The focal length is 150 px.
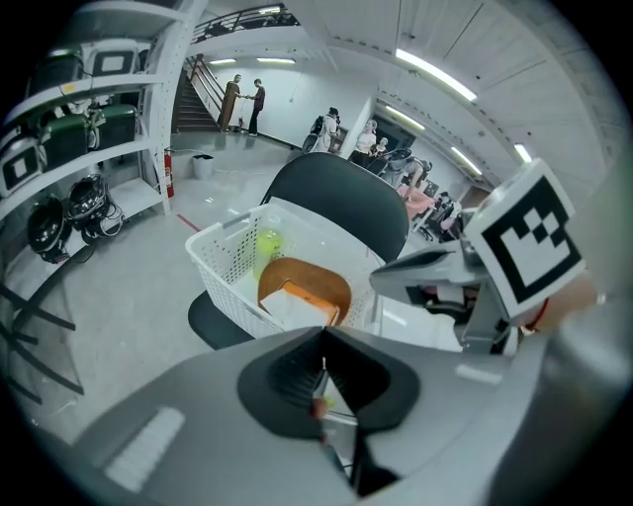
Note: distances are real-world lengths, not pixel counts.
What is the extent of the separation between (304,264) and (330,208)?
181mm

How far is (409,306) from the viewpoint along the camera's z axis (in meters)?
0.588

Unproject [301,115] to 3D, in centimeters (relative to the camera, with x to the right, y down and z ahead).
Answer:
(-53.4, -364.6, 308.1)

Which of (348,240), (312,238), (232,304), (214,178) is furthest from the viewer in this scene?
(214,178)

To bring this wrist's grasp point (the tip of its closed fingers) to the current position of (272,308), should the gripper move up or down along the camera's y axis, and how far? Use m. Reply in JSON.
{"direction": "down", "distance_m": 0.060}

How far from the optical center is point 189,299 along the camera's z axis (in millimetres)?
605

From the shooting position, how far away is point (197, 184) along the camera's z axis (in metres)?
1.338

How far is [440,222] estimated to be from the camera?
3067mm

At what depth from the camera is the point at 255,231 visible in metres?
0.370

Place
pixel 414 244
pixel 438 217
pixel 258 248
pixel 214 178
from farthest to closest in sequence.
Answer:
pixel 438 217, pixel 414 244, pixel 214 178, pixel 258 248

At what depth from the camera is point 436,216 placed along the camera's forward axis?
121.35 inches

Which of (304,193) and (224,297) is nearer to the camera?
(224,297)

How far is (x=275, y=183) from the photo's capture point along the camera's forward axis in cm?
41.6

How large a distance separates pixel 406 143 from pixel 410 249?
4907 mm

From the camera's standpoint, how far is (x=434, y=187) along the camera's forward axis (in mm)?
2481

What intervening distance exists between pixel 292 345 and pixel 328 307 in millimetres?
260

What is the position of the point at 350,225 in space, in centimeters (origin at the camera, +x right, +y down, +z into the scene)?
(8.5, -7.9, 42.5)

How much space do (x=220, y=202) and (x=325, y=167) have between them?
138.4 cm

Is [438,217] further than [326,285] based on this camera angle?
Yes

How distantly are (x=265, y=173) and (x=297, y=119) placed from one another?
2.475 metres

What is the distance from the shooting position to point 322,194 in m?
0.417

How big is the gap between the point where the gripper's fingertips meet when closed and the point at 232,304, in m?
0.202

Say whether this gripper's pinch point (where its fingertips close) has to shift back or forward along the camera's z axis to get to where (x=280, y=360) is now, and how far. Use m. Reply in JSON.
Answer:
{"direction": "back", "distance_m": 0.043}

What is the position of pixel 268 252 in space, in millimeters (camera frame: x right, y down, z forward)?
(-127, -1, 346)

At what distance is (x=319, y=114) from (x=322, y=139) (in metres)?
1.344

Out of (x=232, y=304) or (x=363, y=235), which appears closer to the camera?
(x=232, y=304)

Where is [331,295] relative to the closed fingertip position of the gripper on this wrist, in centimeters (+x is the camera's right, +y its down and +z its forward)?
(2.2, 6.9, 30.4)
